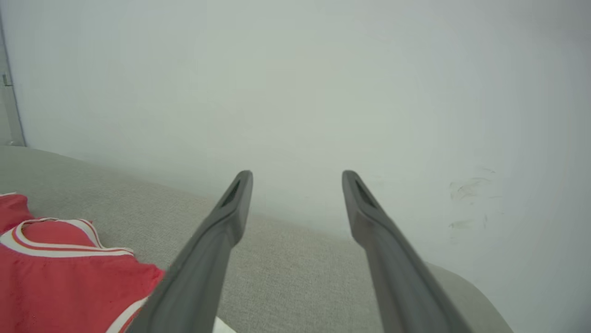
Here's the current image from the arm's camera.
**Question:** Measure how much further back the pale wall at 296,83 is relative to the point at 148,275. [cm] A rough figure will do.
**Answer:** 28

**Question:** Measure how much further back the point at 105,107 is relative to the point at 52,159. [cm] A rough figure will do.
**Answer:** 17

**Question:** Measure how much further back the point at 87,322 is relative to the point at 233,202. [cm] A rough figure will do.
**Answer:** 9

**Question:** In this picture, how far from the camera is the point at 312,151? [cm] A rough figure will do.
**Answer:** 56

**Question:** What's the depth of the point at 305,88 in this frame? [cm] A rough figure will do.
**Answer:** 52

